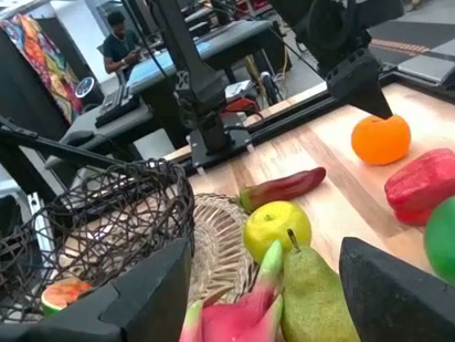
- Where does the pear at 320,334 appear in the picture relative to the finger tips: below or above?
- Below.
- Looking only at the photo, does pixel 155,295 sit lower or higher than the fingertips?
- Lower.
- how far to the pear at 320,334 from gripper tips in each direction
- 2.2 in right, 5.4 in down, 4.9 in forward.
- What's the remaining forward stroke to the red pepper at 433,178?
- Around 9.5 in.
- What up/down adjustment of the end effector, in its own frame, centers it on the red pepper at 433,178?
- 2.1 in down.
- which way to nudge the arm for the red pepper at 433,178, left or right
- Right.
